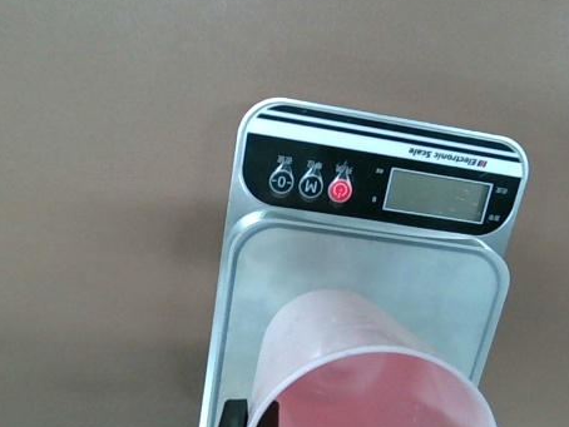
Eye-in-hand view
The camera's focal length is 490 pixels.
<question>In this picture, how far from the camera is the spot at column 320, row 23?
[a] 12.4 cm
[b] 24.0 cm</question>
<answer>b</answer>
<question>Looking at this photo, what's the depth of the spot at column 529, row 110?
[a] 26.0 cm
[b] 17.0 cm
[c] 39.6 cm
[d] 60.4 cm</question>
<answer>a</answer>
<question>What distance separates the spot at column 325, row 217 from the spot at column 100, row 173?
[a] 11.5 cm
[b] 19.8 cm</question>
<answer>a</answer>
